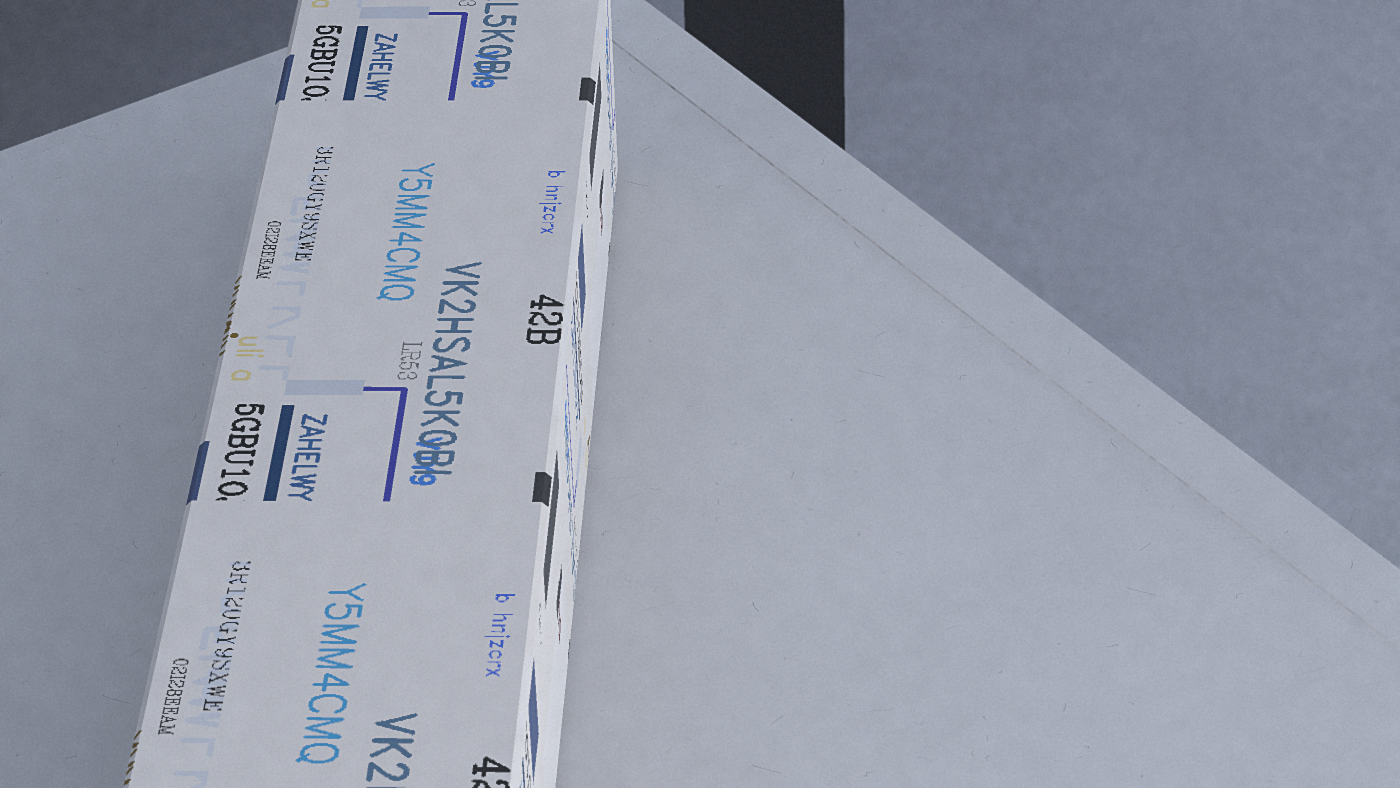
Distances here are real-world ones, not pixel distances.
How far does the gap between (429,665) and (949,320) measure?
0.14 m

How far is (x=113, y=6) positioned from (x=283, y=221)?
234.5 centimetres

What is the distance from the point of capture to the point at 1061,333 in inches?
24.14

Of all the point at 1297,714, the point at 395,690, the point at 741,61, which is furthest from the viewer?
the point at 741,61

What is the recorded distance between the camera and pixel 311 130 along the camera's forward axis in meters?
0.59

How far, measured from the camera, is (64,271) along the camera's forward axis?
63.3cm

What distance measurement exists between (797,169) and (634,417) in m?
0.07

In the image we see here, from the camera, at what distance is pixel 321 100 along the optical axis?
1.968 ft

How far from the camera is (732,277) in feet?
2.06

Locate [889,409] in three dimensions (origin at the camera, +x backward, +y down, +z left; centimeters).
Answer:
(-60.0, 0.2, -2.7)

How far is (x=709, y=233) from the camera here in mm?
637

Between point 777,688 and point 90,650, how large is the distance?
0.09 m

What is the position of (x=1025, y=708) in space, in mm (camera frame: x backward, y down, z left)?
(-548, 40, -42)

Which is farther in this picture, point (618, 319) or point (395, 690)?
point (618, 319)

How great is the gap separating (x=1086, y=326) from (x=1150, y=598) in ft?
6.57

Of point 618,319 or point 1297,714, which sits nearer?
point 1297,714

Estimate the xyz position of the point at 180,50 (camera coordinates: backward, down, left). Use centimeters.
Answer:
(-283.7, -22.8, 34.5)

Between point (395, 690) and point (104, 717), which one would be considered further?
point (104, 717)

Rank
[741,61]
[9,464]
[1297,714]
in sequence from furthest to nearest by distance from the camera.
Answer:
[741,61], [9,464], [1297,714]

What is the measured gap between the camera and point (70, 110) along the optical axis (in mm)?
2780

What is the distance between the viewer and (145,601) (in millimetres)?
570

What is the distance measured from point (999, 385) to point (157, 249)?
0.424 ft

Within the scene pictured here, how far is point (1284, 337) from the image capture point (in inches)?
100.17
